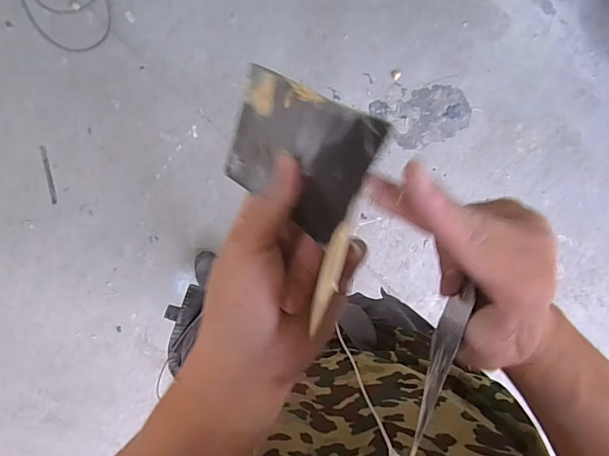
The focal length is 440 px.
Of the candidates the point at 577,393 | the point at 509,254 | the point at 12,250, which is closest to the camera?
the point at 509,254

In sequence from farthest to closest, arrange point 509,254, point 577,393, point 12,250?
point 12,250 → point 577,393 → point 509,254

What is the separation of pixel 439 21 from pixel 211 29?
0.69 m

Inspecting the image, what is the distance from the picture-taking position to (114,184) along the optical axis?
1.34 metres

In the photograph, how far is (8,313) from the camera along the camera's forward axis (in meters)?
1.31

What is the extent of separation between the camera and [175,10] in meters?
1.33

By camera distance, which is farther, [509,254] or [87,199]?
[87,199]

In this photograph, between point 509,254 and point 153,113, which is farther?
point 153,113

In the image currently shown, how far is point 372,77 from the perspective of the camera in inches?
52.32

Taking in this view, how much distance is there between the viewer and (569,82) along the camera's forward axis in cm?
132.8

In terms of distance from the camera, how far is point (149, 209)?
1.35 meters

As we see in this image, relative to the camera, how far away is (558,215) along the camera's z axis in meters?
1.29

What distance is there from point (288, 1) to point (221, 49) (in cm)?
24.7

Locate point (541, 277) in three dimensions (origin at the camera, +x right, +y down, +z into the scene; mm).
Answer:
(114, 24, 214)

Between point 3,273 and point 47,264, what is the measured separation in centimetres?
13.1

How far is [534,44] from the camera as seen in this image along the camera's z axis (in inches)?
52.45

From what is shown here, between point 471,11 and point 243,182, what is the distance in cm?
132.6

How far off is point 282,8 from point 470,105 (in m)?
0.64

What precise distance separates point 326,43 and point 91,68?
72.0cm

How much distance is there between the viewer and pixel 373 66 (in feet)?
4.37

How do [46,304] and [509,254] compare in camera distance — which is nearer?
[509,254]

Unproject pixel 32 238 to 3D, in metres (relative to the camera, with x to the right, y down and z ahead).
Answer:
(-0.807, 0.032, 1.306)

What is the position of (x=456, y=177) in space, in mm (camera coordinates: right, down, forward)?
(448, -148, 1305)
